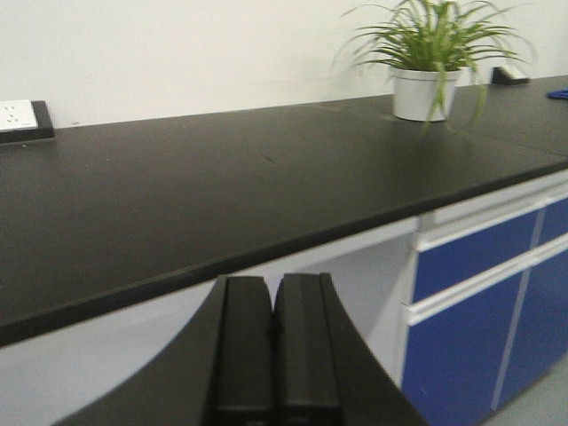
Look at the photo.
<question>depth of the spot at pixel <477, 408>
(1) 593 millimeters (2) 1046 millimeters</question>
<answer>(2)</answer>
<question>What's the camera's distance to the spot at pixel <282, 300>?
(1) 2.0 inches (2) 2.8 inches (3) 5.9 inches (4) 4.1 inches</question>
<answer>(4)</answer>
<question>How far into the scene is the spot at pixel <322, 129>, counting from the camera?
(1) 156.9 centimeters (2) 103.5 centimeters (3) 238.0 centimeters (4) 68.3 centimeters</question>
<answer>(2)</answer>
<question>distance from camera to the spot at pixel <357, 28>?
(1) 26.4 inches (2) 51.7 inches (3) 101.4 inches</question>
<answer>(2)</answer>
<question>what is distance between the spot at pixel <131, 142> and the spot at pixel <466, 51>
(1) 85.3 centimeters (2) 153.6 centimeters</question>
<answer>(1)</answer>
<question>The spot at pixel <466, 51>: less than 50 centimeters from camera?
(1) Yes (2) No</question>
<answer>(2)</answer>
